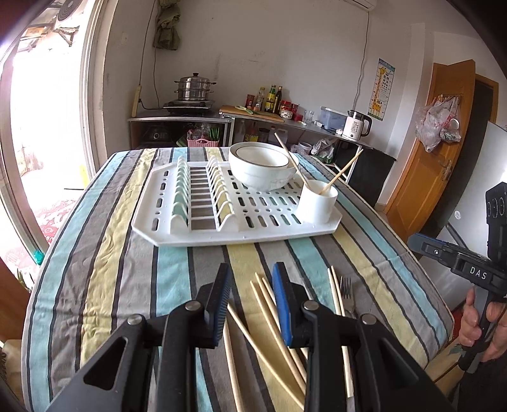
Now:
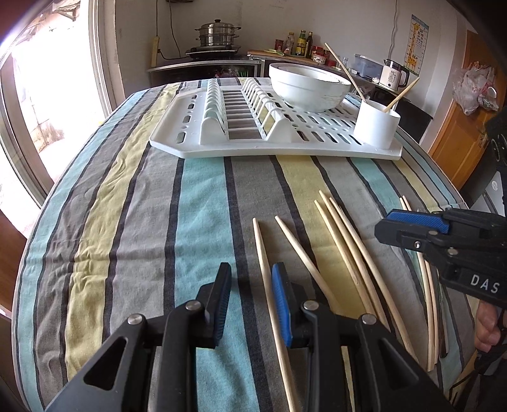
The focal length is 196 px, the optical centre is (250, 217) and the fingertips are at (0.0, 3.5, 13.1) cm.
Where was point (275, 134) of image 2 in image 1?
[226, 226]
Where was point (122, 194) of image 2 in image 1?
[114, 269]
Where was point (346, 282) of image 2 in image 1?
[273, 346]
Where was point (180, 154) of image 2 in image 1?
[154, 243]
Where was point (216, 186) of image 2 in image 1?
[182, 270]
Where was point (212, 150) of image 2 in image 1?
[178, 242]
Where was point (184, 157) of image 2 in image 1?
[158, 246]
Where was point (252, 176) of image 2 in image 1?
[207, 262]
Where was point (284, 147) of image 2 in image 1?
[232, 238]
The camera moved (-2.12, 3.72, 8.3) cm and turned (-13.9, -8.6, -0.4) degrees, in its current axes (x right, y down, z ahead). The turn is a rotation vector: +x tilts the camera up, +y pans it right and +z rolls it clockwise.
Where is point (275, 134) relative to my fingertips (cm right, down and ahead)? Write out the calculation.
In image 1: (226, 226)
Lens distortion: too large to triangulate
Estimated depth ≈ 20.9 cm
Right of the camera ≈ 2.8 cm
Down from the camera ≈ -9.6 cm
From the fingertips = (right, down, depth) - fingertips = (2.8, -9.6, 20.9) - (0.0, 3.5, 13.1) = (2.8, -13.1, 7.8) cm
Would closing now pinch that exact spot? no
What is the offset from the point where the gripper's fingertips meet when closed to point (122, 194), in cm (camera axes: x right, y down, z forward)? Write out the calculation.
In image 1: (114, 269)
Lens distortion: too large to triangulate
Estimated depth ≈ 16.7 cm
Right of the camera ≈ -13.0 cm
Down from the camera ≈ -2.4 cm
From the fingertips = (right, down, depth) - fingertips = (-13.0, -2.4, 16.7) - (0.0, 3.5, 13.1) = (-13.0, -5.9, 3.6) cm
Would closing now pinch that exact spot? no
